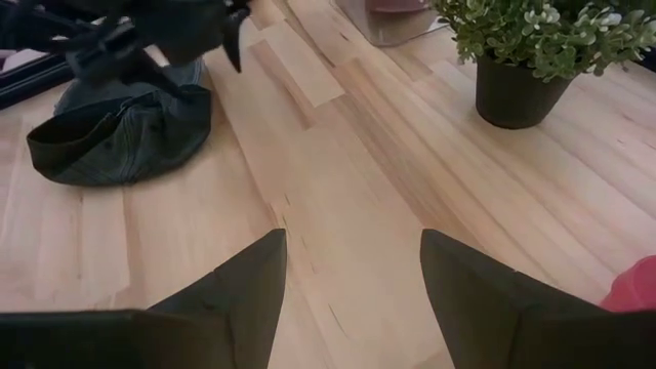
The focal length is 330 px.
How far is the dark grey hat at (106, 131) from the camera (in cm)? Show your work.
Physical size ≈ 19.7 cm
Edge pixels: (29, 146), (210, 113)
Size in pixels = √((210 − 29)² + (146 − 113)²) = 184 px
Distance from the camera = focal length × physical size / size in pixels = 330 × 19.7 / 184 = 35.3 cm
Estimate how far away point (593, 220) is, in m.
0.250
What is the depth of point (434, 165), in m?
0.306
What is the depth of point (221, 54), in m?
0.483
